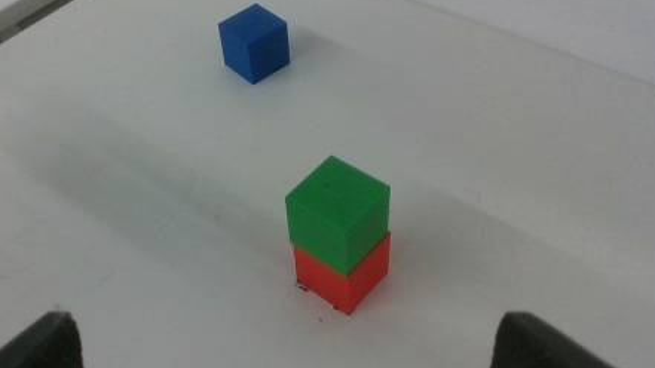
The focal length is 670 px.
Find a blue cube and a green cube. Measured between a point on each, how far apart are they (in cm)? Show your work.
Blue cube: pixel (253, 40), depth ≈ 65.2 cm
Green cube: pixel (337, 208), depth ≈ 43.1 cm
Offset across the image ≈ 16.4 cm
Depth offset = 65.2 − 43.1 = 22.1 cm
Straight-line distance = √(offset across the image² + depth offset²) = √(16.4² + 22.1²) = 27.5 cm
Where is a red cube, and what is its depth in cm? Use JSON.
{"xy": [346, 275], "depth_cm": 45.5}
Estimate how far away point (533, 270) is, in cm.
50.2
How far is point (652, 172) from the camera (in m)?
0.556
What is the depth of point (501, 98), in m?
0.633
